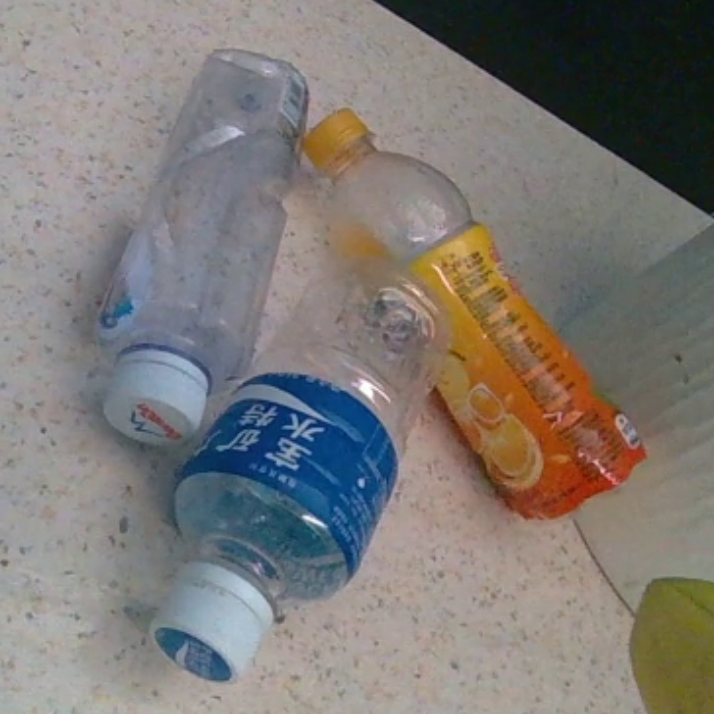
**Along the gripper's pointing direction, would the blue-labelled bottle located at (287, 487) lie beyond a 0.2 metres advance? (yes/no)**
No

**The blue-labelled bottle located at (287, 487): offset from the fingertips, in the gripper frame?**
Right by 0.009 metres, then down by 0.067 metres, then forward by 0.109 metres

